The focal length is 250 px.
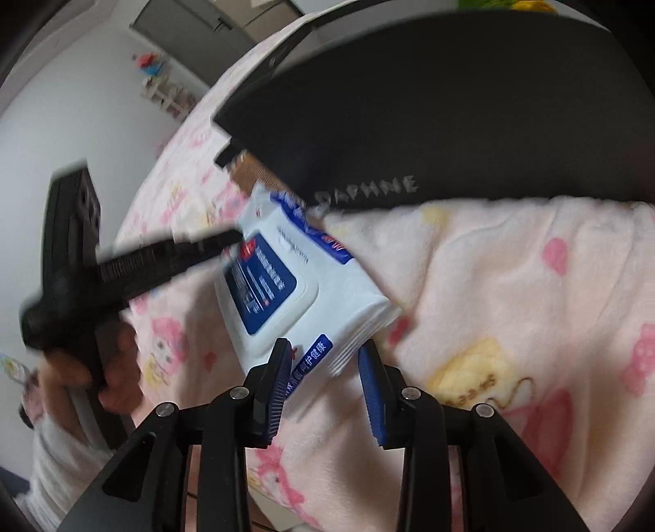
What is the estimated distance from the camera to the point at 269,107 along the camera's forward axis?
0.334ft

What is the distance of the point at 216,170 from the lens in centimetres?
33.6

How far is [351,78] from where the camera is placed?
8.0 centimetres

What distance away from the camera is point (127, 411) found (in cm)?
11.3

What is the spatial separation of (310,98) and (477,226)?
0.351ft

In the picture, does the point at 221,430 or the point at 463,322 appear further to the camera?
the point at 463,322

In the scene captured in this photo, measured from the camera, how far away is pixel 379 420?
7.0 centimetres

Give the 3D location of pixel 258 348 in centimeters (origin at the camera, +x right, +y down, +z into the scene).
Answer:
(-4.0, 4.2, 14.6)

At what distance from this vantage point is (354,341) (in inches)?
4.63

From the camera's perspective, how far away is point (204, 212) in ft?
0.974

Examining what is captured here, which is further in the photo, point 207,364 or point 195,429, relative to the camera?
point 207,364

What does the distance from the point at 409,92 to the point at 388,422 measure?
12.6cm

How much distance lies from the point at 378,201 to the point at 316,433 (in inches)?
5.89

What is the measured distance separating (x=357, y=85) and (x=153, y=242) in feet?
0.405

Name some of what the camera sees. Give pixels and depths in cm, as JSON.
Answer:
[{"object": "box wall", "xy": [450, 122], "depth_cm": 8.8}, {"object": "pack", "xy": [295, 286], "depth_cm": 14.3}]

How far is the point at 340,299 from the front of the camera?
124mm

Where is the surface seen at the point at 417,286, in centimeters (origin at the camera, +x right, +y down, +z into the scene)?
(4.7, 0.3, 12.1)
